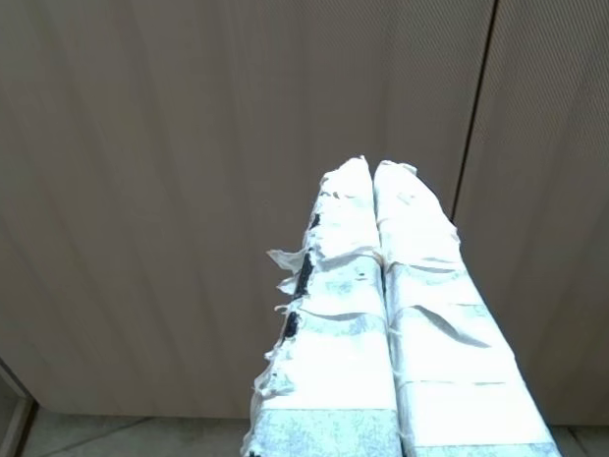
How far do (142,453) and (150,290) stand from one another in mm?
316

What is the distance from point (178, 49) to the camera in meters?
0.35

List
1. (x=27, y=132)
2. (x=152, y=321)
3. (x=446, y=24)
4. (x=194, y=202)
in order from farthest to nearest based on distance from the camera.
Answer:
(x=152, y=321) > (x=194, y=202) > (x=27, y=132) > (x=446, y=24)

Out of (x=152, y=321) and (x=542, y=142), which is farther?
(x=152, y=321)

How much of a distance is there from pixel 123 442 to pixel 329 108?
0.56 meters

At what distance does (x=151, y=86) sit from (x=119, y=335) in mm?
303

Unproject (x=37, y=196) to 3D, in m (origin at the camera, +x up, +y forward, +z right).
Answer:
(0.023, 0.448, -0.184)

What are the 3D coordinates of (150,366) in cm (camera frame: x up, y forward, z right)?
(-13.6, 64.1, -15.2)

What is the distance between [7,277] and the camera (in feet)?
1.75

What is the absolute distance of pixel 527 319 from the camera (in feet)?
1.79

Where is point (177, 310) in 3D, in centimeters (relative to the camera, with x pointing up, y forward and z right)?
(-7.0, 55.5, -10.8)

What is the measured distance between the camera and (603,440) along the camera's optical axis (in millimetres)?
748

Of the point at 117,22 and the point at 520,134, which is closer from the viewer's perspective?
the point at 117,22

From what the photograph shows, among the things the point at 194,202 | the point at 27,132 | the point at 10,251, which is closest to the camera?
the point at 27,132

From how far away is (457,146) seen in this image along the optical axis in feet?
1.28

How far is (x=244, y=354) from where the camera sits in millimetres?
614

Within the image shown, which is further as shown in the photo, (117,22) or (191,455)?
(191,455)

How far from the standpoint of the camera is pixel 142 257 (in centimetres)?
49.7

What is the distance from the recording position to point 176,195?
0.44 metres

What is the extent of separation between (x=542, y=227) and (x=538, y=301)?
9.9 cm

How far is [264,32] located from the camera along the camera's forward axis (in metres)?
0.34

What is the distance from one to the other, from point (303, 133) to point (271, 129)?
19 mm

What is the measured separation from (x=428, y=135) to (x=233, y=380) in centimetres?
37.4
